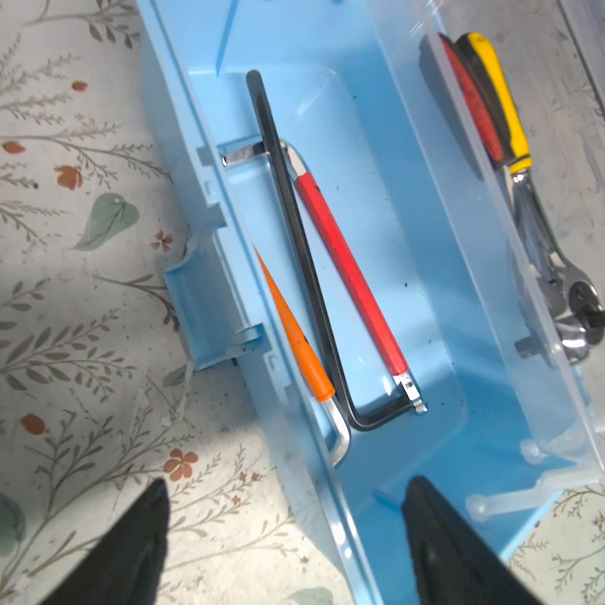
To point straight at the blue tool box located at column 413, row 248, the robot's hand shifts in its camera picture up.
To reach the blue tool box located at column 413, row 248, the hand has to go right.
The forward offset of the blue tool box located at column 413, row 248 from the gripper's fingertips along the gripper's pointing direction is 16.3 cm.
